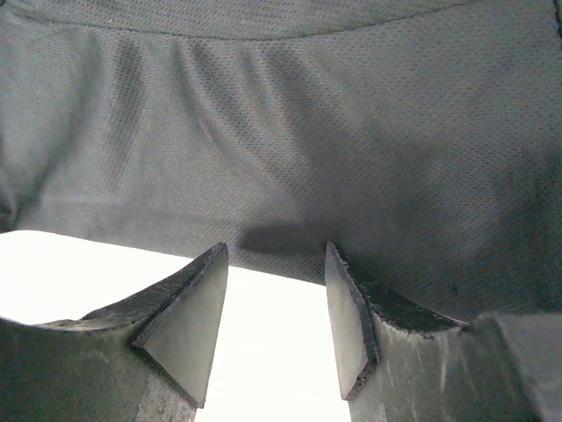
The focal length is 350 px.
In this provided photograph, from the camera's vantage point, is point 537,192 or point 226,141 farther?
point 226,141

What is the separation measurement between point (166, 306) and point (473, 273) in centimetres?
10.9

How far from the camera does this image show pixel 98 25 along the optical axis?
13.3 cm

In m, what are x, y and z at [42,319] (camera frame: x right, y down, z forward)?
(-0.210, 0.094, 0.292)

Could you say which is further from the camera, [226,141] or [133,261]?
[133,261]

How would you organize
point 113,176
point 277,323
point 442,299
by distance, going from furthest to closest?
point 277,323 → point 113,176 → point 442,299

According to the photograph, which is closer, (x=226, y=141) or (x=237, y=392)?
(x=226, y=141)

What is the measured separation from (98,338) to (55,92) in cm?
15.2

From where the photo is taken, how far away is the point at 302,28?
0.11 meters

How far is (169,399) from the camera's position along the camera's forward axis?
81 millimetres

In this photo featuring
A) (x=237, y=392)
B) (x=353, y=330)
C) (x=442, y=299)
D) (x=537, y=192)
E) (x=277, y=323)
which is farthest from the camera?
(x=237, y=392)

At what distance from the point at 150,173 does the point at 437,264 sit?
130 mm

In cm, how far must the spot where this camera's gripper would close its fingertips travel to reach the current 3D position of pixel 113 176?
8.8

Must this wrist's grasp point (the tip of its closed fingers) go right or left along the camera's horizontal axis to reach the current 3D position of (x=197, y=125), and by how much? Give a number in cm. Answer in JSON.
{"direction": "left", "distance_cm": 3.2}

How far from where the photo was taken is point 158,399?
76 mm

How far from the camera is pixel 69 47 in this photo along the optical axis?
0.14 metres

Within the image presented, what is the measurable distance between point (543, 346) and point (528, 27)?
3.71 inches

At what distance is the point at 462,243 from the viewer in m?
0.12

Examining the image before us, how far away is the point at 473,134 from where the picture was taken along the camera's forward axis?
0.11 m

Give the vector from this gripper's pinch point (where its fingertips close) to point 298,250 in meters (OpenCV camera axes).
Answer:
(0.010, 0.000, 0.004)

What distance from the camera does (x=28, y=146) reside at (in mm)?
179

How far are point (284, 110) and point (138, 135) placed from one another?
0.07 meters

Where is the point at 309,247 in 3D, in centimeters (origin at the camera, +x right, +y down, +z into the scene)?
(0.9, 1.7, 15.1)

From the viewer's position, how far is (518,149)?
0.343 feet

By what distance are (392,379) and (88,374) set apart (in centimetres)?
4.9

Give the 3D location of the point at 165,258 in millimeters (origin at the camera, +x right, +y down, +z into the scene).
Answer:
(-67, 27, 188)

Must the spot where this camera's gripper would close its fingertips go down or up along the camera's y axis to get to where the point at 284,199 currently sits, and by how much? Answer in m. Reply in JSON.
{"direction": "up", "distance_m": 0.023}
